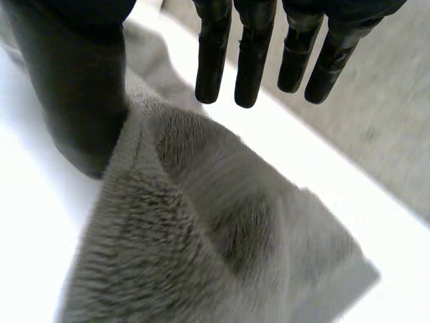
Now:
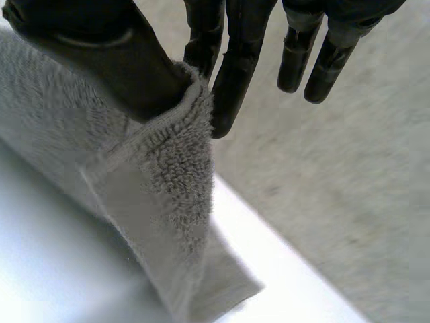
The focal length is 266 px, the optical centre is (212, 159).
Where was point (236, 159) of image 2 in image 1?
[325, 104]
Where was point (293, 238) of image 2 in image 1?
[394, 187]
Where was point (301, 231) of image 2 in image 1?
[405, 179]
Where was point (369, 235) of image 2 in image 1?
out of view
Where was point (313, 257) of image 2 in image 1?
[419, 207]
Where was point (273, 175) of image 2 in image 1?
[371, 118]
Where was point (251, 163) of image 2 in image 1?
[344, 106]
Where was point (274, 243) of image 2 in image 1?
[374, 193]
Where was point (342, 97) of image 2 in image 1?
out of view
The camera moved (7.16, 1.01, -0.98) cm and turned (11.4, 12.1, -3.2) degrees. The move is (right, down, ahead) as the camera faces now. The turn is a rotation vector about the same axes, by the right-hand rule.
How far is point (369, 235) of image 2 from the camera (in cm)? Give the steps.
Same point in image 1: out of view, so can't triangulate
Depth by eye ~ 54.6 cm
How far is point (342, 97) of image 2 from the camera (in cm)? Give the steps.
Same point in image 1: out of view, so can't triangulate
Depth by eye ~ 57.9 cm
